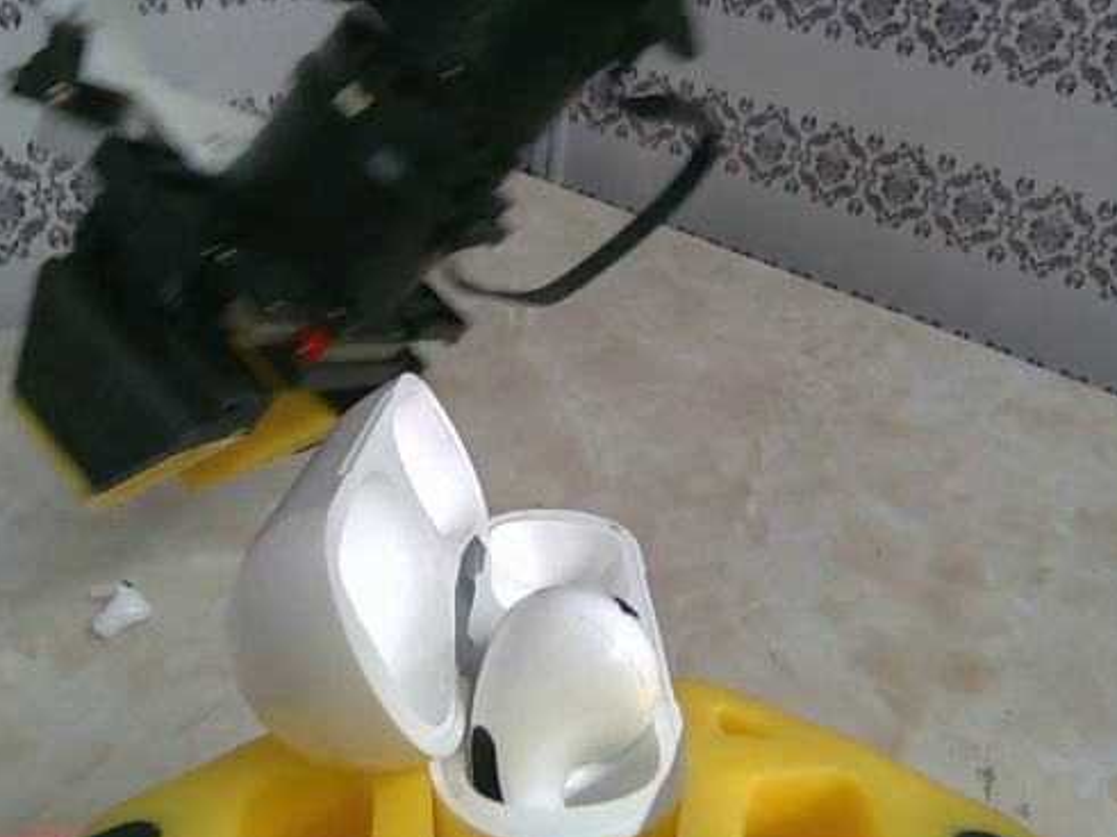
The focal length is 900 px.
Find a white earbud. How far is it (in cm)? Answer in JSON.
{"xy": [572, 688], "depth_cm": 6.8}
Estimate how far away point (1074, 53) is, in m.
0.623
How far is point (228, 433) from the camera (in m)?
0.223
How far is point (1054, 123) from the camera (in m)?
0.647
